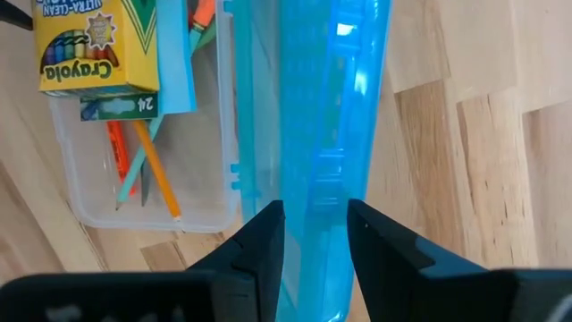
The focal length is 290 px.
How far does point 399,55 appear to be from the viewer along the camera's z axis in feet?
0.712

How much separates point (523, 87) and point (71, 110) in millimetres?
368

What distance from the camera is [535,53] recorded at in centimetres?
20.9

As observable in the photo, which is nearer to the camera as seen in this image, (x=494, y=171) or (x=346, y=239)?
(x=346, y=239)

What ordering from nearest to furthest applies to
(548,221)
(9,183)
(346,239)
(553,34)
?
(346,239) < (553,34) < (548,221) < (9,183)

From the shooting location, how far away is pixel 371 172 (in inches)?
9.51

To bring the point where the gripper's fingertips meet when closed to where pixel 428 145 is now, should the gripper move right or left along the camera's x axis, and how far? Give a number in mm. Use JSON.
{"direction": "right", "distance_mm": 99}

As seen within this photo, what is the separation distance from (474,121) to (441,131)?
2.6cm

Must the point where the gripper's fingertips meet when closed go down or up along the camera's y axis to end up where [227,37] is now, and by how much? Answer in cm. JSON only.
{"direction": "up", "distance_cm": 10.5}

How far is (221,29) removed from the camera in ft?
0.642

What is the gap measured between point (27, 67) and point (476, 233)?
410 mm

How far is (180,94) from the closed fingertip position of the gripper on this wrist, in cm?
12.4

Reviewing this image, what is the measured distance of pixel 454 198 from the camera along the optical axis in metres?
0.242

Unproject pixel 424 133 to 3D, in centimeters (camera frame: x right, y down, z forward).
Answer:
(10.5, -2.3, 23.0)

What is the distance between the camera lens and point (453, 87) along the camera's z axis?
22.0cm

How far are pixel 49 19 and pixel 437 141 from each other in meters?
0.265

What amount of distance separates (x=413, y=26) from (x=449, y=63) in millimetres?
39

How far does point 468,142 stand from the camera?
9.03 inches

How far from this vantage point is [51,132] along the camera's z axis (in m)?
0.258

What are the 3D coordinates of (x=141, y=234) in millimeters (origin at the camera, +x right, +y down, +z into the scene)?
(-144, 69, 278)

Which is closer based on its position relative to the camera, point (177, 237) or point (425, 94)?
point (425, 94)

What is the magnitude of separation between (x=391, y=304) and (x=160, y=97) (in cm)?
17.2

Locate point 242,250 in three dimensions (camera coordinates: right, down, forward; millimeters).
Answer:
(-11, 20, 66)

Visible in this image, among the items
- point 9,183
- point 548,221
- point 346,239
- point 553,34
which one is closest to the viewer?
point 346,239

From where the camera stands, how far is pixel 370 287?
82mm

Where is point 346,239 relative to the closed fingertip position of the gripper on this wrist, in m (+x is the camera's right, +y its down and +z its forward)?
(0.011, 0.011, 0.004)

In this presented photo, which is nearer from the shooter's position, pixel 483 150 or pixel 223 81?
pixel 223 81
